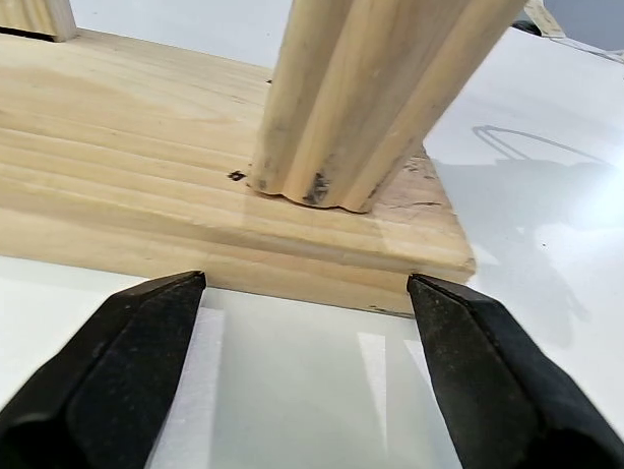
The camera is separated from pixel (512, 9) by 3 in.
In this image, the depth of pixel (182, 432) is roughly 3 in.
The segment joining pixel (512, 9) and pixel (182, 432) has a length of 5 in.
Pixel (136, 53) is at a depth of 6 in.
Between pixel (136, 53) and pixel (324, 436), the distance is 7 in.
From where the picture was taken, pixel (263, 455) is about 3 in away.
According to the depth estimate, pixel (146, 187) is 4 in from the camera.
